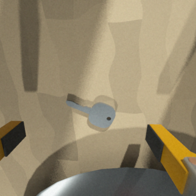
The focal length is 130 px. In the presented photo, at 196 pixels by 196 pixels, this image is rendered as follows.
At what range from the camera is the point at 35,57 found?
103mm

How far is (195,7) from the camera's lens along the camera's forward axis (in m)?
0.09

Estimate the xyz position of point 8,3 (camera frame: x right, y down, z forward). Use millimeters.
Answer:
(-66, -70, 91)

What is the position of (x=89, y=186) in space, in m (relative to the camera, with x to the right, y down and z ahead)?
(-0.008, 0.091, 0.130)

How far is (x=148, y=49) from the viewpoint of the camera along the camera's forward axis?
10.1 cm

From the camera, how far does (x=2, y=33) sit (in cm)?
9.7

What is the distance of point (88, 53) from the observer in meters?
0.10

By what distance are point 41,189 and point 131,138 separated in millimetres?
124

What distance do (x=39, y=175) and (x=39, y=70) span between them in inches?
4.68

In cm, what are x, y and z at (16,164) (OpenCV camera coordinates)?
(-9.0, 7.4, 13.8)

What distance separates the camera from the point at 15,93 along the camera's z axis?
0.369ft

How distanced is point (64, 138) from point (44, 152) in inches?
1.12

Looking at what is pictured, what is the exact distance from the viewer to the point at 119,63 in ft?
0.34

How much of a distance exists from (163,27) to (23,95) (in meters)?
0.13

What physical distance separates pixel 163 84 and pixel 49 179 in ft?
0.52

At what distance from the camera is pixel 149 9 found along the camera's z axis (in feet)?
0.30

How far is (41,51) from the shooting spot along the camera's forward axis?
0.10 m
